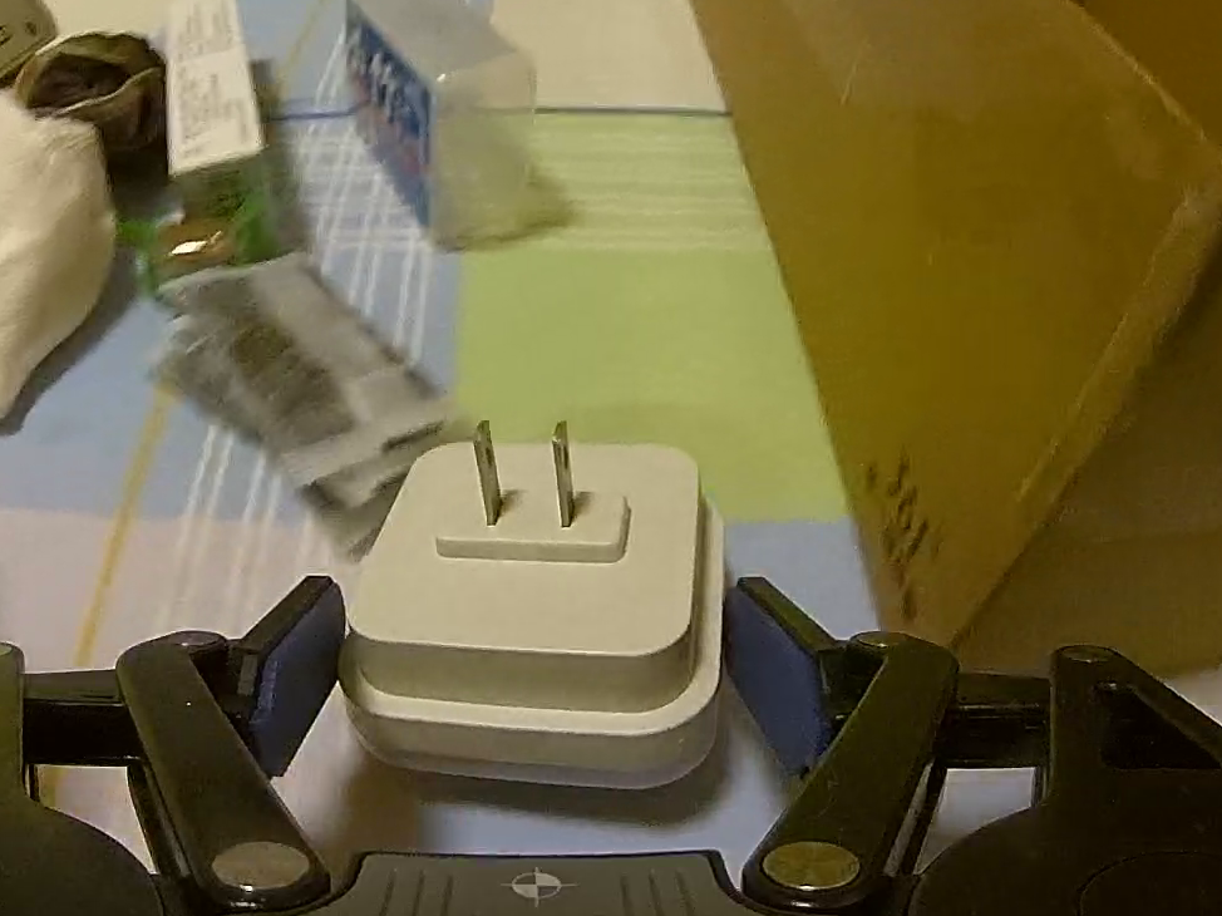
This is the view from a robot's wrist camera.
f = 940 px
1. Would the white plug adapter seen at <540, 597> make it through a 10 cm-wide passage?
Yes
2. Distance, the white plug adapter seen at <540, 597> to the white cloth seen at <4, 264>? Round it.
18 cm
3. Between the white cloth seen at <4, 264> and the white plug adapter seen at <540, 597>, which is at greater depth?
The white cloth
